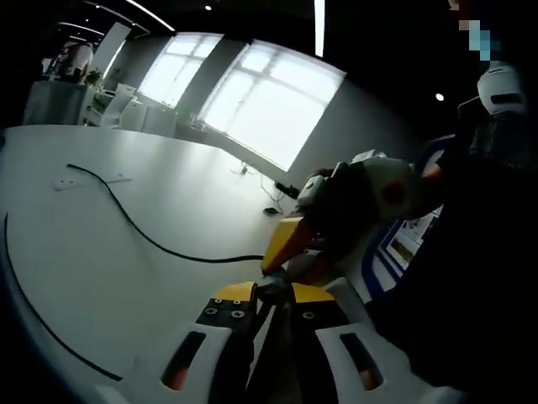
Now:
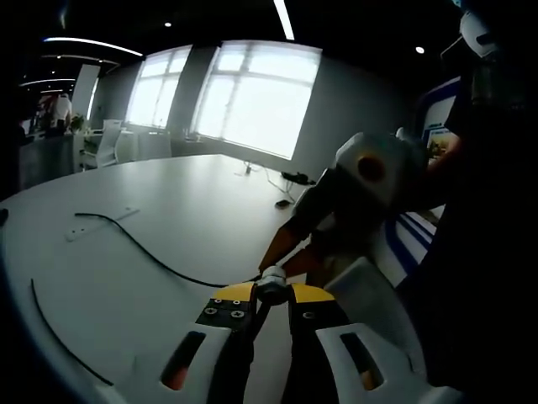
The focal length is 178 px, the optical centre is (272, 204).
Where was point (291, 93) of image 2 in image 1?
[304, 107]
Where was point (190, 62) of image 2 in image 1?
[216, 51]
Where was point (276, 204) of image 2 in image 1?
[265, 210]
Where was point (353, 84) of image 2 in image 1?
[366, 114]
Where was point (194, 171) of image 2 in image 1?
[191, 157]
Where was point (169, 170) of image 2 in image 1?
[168, 149]
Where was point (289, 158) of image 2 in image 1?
[286, 170]
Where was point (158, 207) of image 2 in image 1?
[150, 182]
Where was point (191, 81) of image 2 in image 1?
[212, 69]
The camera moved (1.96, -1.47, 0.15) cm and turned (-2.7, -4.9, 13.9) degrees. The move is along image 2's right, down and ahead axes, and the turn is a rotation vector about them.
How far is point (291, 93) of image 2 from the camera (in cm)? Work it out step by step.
In image 1: (304, 107)
Lens distortion: too large to triangulate
Depth by eye ≈ 219.0 cm
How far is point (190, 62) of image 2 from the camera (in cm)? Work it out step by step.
In image 1: (216, 51)
Lens distortion: too large to triangulate
Depth by eye ≈ 235.9 cm
